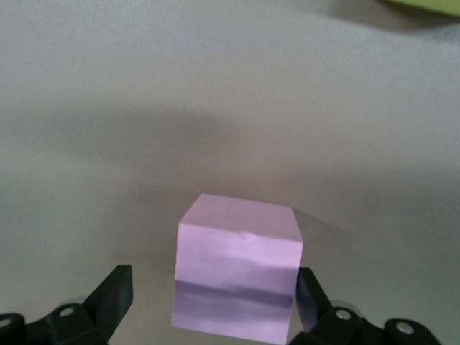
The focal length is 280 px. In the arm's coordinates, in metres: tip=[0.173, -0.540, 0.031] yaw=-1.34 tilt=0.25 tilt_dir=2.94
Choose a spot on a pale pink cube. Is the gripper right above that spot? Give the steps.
Pale pink cube: pixel (237, 269)
Going straight down, the gripper lands at: (214, 280)
Gap right in the image: about 0.015 m
Gap up in the image: about 0.025 m
Image right, in the arm's axes = (cos(yaw), sin(yaw)) = (cos(-1.34), sin(-1.34)) = (0.229, -0.973)
Image up, in the arm's axes = (-sin(yaw), cos(yaw)) = (0.973, 0.229)
Move = gap right * image right + gap up * image up = 0.015 * (0.229, -0.973) + 0.025 * (0.973, 0.229) = (0.028, -0.009) m
Goal = tip + move = (0.173, -0.540) + (0.028, -0.009) = (0.201, -0.549) m
Distance to move = sqrt(0.028^2 + (-0.009)^2) = 0.029 m
Lined up (within 0.02 m)? 0.029 >= 0.02, so no
